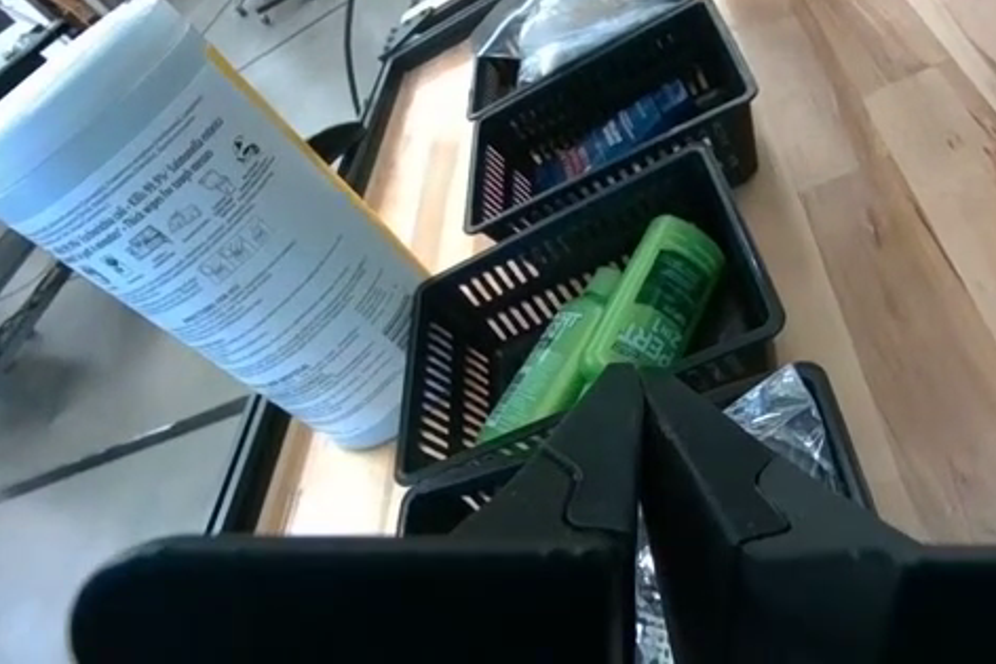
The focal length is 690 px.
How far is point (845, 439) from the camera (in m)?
0.181
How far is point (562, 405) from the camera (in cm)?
28.1
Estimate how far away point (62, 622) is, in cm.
193.6
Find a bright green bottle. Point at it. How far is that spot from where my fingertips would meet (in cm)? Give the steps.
Where the fingertips would meet: pixel (637, 409), depth: about 11.0 cm
Bright green bottle: pixel (657, 306), depth: about 27.8 cm
Ahead = object depth - fingertip depth = 27.8 - 11.0 = 16.8 cm
Right of the fingertips: about 2.4 cm
Down from the fingertips: about -1.2 cm
Straight-line distance = sqrt(ahead^2 + right^2 + down^2) = sqrt(16.8^2 + 2.4^2 + (-1.2)^2) = 17.0 cm
